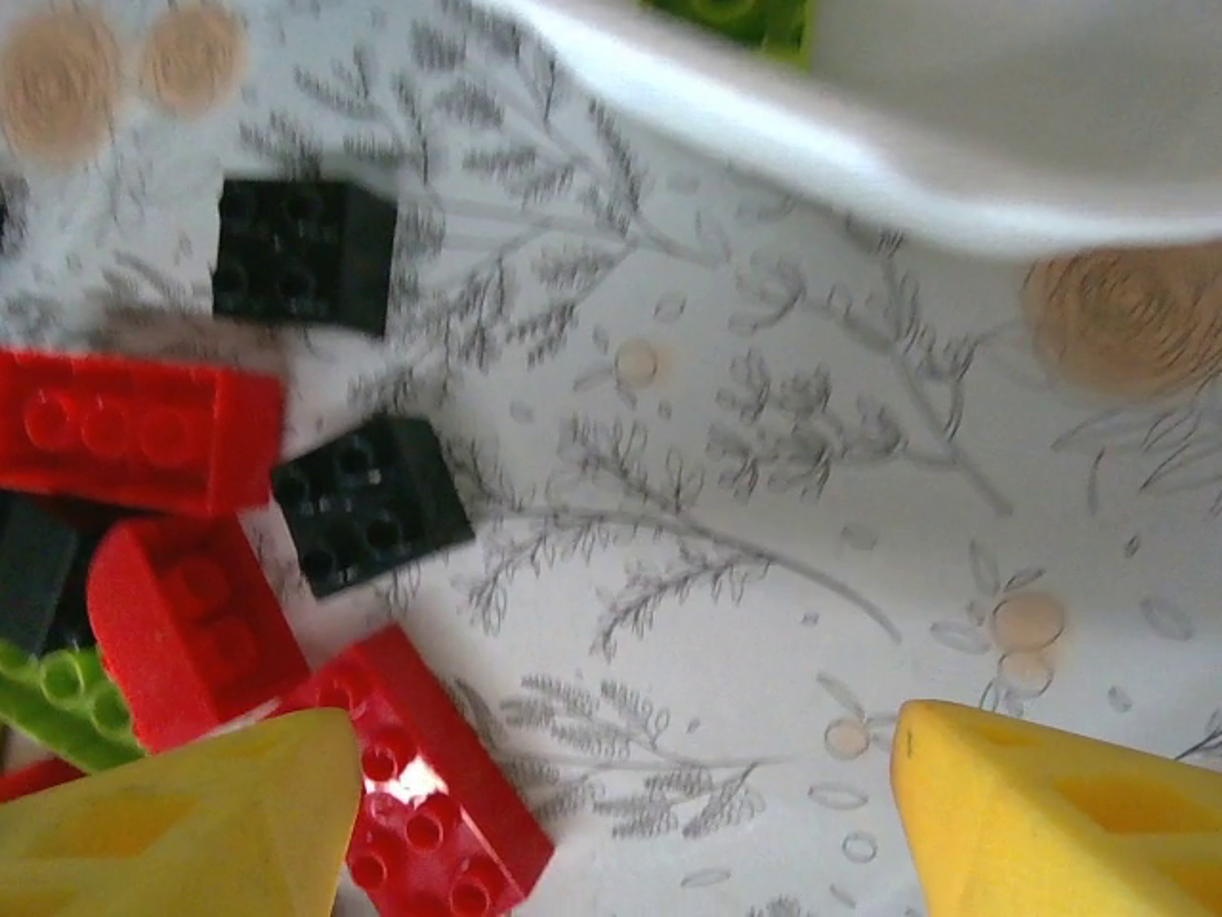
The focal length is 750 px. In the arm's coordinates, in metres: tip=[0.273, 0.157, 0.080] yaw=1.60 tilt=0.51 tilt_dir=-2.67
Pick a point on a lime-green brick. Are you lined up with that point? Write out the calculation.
Lime-green brick: pixel (58, 698)
Spot straight below the gripper: (697, 630)
Error right in the image ≈ -0.152 m
Error up in the image ≈ -0.018 m
Image right, in the arm's axes = (cos(yaw), sin(yaw)) = (cos(1.60), sin(1.60)) = (-0.029, 1.000)
Image up, in the arm's axes = (-sin(yaw), cos(yaw)) = (-1.000, -0.029)
Move = error right · image right + error up · image up = -0.152 · (-0.029, 1.000) + (-0.018) · (-1.000, -0.029) = (0.022, -0.151) m
Target = tip + move = (0.273, 0.157) + (0.022, -0.151) = (0.295, 0.006) m
Distance to move = √(0.022² + (-0.151)²) = 0.153 m
Lined up (within 0.02 m)? 0.153 ≥ 0.02, so no
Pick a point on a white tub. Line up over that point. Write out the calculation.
White tub: pixel (1007, 128)
Spot straight below the gripper: (697, 630)
Error right in the image ≈ 0.063 m
Error up in the image ≈ 0.098 m
Image right, in the arm's axes = (cos(yaw), sin(yaw)) = (cos(1.60), sin(1.60)) = (-0.029, 1.000)
Image up, in the arm's axes = (-sin(yaw), cos(yaw)) = (-1.000, -0.029)
Move = error right · image right + error up · image up = 0.063 · (-0.029, 1.000) + 0.098 · (-1.000, -0.029) = (-0.100, 0.060) m
Target = tip + move = (0.273, 0.157) + (-0.100, 0.060) = (0.173, 0.217) m
Distance to move = √((-0.100)² + 0.060²) = 0.117 m
Lined up before the move (within 0.02 m)? 0.117 ≥ 0.02, so no
